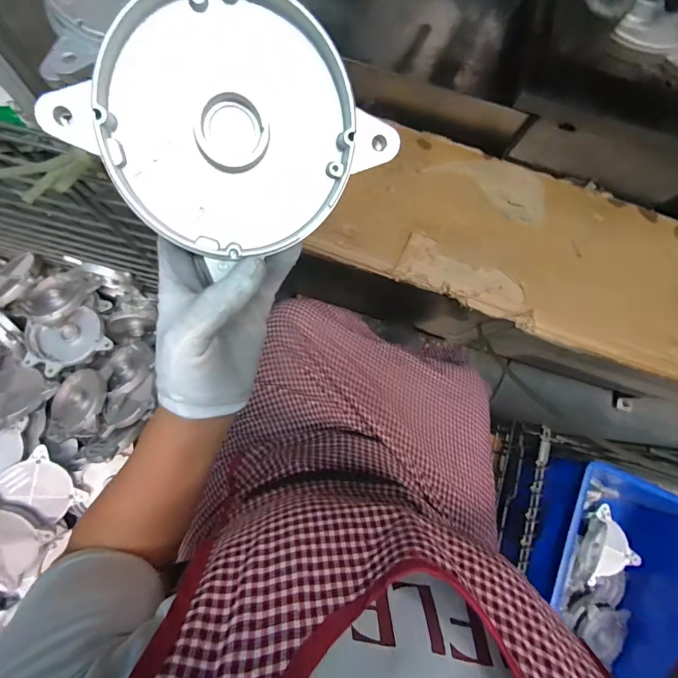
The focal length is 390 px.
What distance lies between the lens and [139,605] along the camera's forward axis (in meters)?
0.225

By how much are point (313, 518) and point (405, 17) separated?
1.803 feet

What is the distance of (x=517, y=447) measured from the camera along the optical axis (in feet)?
2.849

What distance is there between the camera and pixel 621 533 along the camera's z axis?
42.40 inches

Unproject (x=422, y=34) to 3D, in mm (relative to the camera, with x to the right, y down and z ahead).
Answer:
(96, -357, 459)

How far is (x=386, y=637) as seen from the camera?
208 mm

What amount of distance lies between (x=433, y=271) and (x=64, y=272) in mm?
888

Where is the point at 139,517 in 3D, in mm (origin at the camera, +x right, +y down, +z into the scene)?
(-153, 136, 285)

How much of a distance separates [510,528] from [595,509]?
41.1 cm

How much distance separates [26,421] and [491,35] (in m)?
1.031

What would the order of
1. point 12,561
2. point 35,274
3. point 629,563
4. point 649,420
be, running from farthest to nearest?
point 649,420
point 629,563
point 35,274
point 12,561

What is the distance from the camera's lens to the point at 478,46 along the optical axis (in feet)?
1.558

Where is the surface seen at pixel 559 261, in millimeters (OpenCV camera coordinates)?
(265, -95, 487)

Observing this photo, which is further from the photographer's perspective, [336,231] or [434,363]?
[434,363]

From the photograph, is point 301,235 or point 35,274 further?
point 35,274

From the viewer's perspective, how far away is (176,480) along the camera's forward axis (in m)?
0.284

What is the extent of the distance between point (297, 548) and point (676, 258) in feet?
1.885

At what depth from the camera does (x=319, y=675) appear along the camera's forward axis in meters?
0.180

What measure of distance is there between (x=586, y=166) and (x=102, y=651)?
0.634 m

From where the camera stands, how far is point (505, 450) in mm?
901

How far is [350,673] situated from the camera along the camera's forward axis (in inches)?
7.38

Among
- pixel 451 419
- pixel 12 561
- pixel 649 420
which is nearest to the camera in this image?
pixel 451 419

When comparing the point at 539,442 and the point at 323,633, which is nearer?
the point at 323,633
